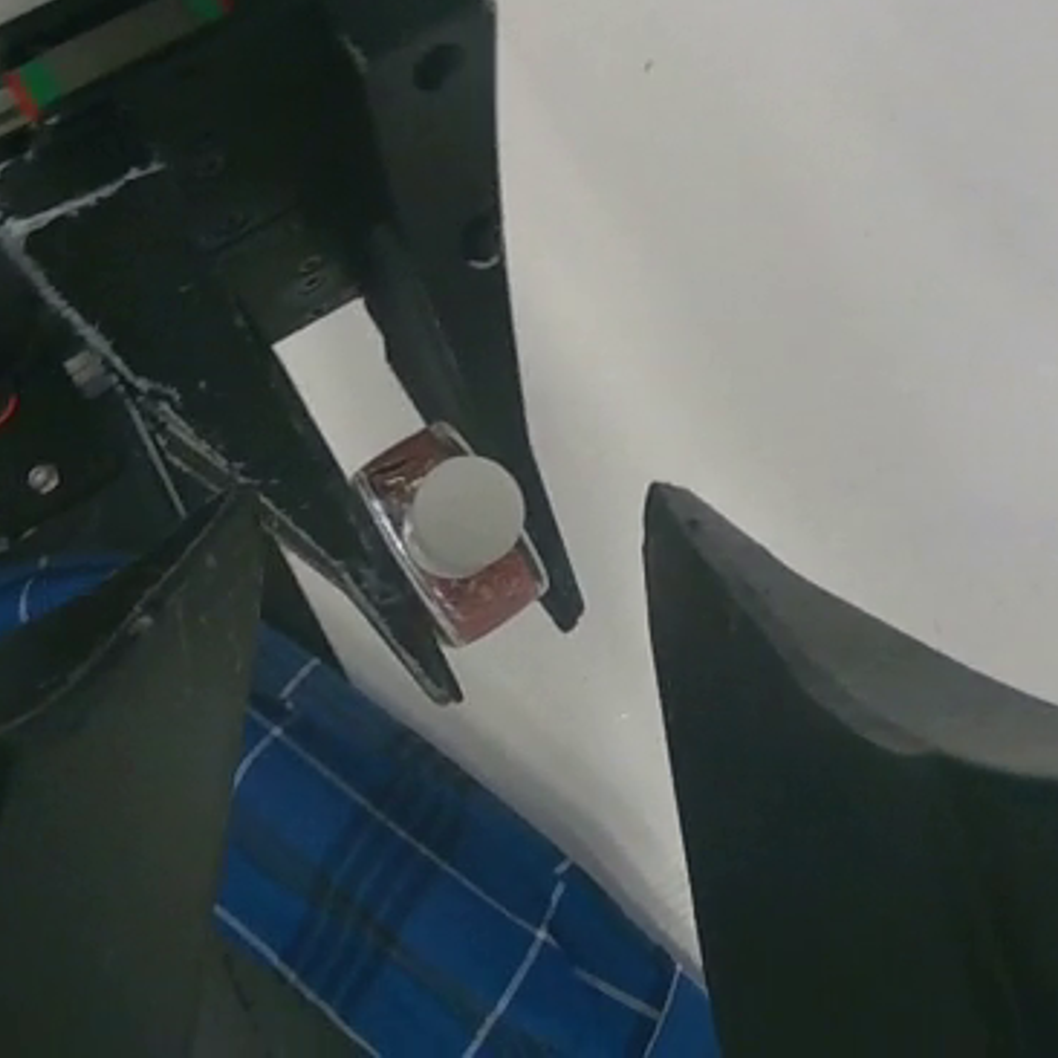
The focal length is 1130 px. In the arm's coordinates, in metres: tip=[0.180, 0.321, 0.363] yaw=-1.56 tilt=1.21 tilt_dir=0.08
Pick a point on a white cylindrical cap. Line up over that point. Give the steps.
White cylindrical cap: at (469, 501)
Going straight down, the gripper lands at: (487, 551)
Offset right in the image ≈ -0.003 m
Offset up in the image ≈ 0.008 m
Image right, in the arm's axes = (cos(yaw), sin(yaw)) = (cos(-1.56), sin(-1.56)) = (0.011, -1.000)
Image up, in the arm's axes = (-sin(yaw), cos(yaw)) = (1.000, 0.011)
Move = offset right × image right + offset up × image up = -0.003 × (0.011, -1.000) + 0.008 × (1.000, 0.011) = (0.008, 0.003) m
Goal = tip + move = (0.180, 0.321) + (0.008, 0.003) = (0.188, 0.324) m
Distance to move = √(0.008² + 0.003²) = 0.009 m
Lined up already (within 0.02 m)? 0.009 < 0.02, so yes
